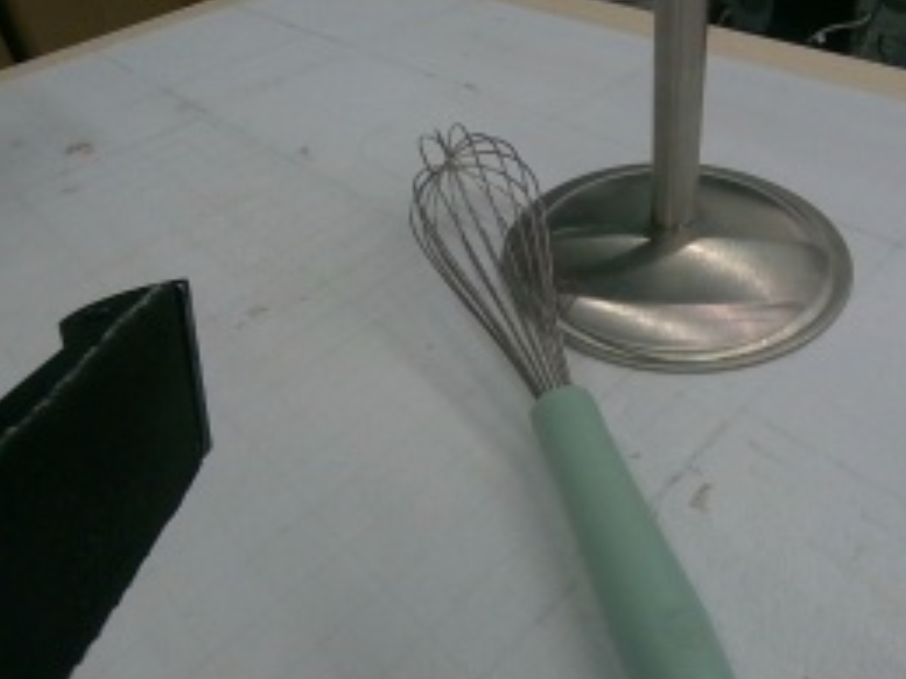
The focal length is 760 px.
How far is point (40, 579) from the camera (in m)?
0.06
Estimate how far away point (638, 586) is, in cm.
19.3
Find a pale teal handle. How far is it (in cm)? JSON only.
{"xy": [666, 638], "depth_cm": 18.2}
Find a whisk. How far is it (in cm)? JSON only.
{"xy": [480, 229], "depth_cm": 36.4}
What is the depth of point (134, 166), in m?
0.46
